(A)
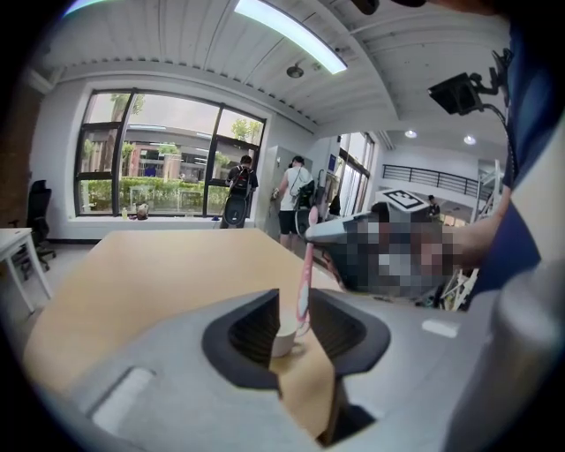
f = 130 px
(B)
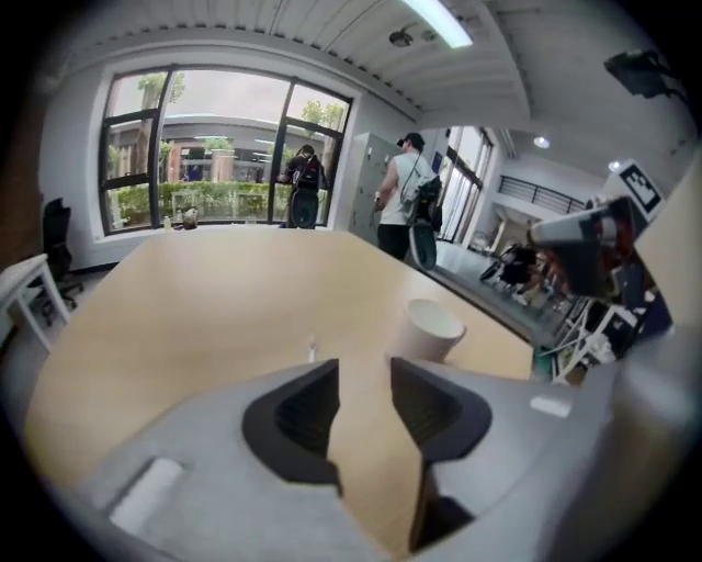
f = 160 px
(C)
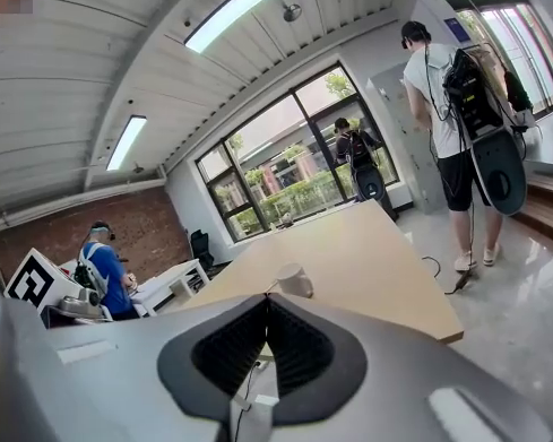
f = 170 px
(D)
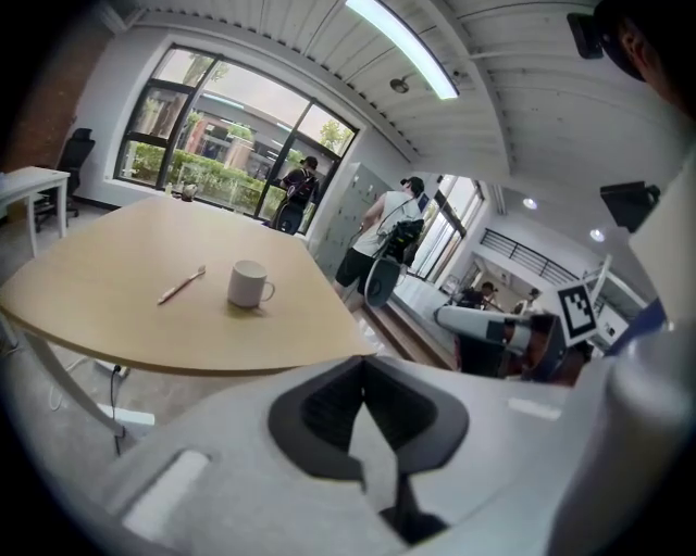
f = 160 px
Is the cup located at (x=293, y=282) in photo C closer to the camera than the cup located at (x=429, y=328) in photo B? No
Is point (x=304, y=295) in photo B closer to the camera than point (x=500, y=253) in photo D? Yes
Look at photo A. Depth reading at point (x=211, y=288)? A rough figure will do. 1 ft
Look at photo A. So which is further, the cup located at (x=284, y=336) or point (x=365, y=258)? The cup located at (x=284, y=336)
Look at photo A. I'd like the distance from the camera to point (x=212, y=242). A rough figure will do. 2 ft
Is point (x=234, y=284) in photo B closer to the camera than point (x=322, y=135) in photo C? Yes
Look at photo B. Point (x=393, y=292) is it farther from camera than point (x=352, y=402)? Yes
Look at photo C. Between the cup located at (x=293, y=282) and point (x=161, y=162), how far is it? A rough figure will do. 13 ft
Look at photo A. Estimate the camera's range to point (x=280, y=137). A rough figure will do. 8 ft
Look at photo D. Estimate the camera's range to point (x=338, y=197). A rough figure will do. 7 ft
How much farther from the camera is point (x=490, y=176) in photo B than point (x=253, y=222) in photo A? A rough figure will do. 6 ft
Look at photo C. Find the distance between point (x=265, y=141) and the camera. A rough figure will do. 9 ft
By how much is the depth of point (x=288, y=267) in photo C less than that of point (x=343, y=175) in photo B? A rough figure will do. 5 ft
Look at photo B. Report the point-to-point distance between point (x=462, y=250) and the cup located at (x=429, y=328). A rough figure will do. 18 ft
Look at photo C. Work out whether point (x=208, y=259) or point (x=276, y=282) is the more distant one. Point (x=208, y=259)
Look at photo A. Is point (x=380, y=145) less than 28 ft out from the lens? Yes
